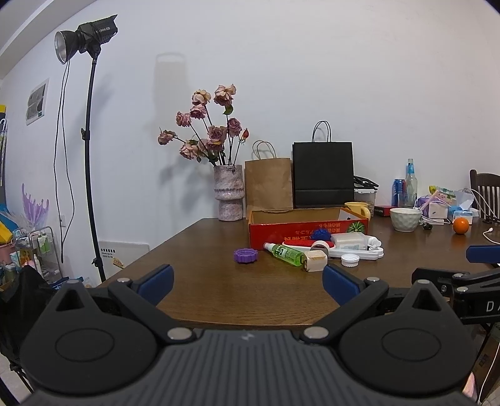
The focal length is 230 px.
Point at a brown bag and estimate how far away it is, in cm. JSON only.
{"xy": [268, 178], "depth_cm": 100.5}
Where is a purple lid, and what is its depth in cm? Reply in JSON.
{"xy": [245, 255], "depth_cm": 51.1}
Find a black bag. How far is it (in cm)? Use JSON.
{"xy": [323, 166], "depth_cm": 91.8}
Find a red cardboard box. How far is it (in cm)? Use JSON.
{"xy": [277, 227], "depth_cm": 59.0}
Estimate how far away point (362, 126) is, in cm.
96.2
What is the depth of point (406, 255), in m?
0.463
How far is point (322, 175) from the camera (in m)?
0.923
